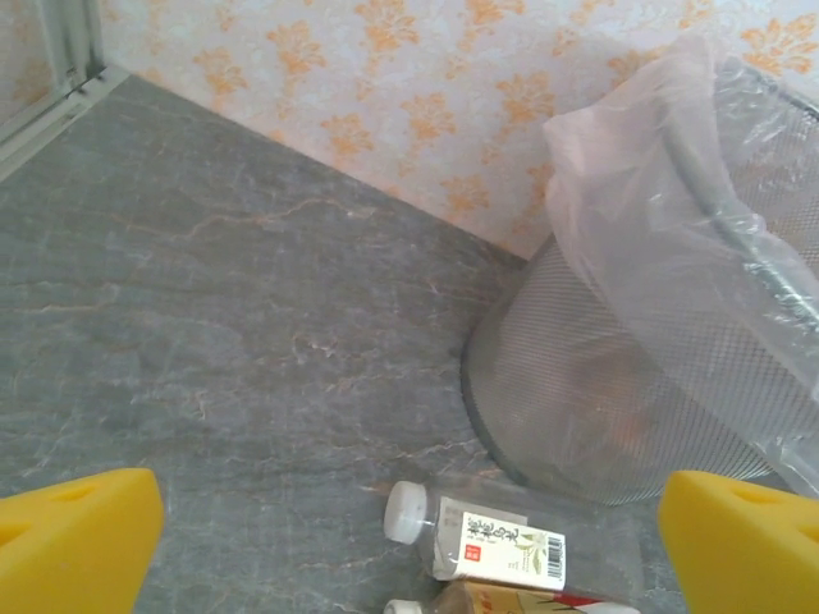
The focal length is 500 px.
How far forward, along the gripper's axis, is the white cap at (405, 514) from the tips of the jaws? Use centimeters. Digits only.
17.5
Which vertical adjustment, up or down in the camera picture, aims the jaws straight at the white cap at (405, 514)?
down
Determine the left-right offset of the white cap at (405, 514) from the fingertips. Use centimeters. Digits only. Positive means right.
-0.3
